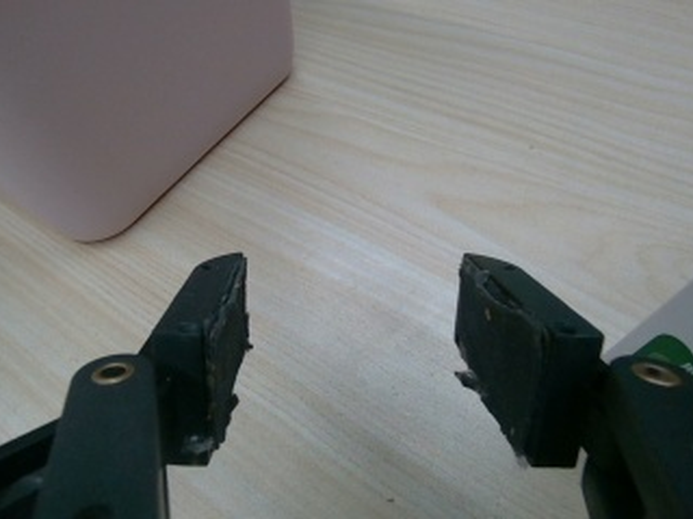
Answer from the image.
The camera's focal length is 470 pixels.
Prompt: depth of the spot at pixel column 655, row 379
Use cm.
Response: approximately 6.8 cm

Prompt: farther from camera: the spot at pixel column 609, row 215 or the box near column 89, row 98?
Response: the spot at pixel column 609, row 215

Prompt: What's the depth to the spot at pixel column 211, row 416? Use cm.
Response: approximately 7.3 cm

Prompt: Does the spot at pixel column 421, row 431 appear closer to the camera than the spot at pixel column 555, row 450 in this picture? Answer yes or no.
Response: no

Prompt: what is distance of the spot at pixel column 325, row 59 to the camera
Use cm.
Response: approximately 24.7 cm

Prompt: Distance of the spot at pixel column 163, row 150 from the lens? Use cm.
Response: approximately 18.5 cm

